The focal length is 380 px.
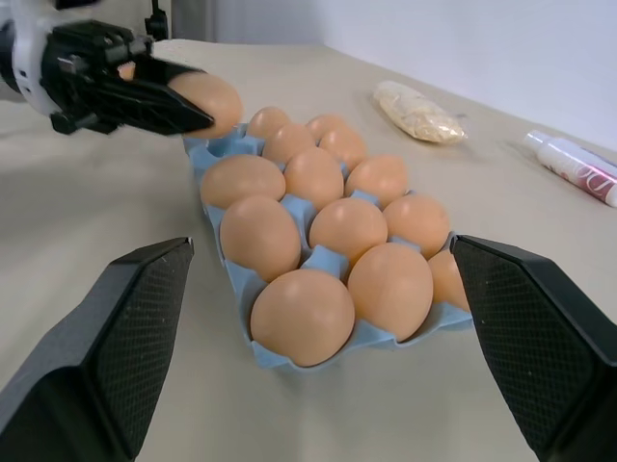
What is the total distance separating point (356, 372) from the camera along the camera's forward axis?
0.17 metres

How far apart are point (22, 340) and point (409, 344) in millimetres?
166

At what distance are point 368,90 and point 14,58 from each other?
48.3 centimetres

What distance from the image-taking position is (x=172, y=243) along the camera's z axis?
92 mm

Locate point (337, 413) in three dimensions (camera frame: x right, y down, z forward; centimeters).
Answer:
(1.4, 7.4, 15.1)

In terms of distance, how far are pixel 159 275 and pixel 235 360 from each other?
99 millimetres

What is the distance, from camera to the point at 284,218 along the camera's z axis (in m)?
0.20

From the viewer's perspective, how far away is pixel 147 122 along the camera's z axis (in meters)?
0.23

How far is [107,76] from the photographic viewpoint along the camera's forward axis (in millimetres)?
227

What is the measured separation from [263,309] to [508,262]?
0.10m

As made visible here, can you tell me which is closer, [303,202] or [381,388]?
[381,388]

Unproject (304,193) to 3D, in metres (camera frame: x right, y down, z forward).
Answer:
(0.001, -0.021, 0.232)

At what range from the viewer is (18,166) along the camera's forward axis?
10.47 inches

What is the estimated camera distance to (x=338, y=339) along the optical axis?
15.1 cm

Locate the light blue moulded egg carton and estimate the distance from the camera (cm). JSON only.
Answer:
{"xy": [334, 263], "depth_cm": 18.8}

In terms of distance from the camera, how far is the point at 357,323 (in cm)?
16.1

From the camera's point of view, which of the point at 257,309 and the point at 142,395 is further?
the point at 257,309

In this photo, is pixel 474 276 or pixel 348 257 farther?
pixel 348 257
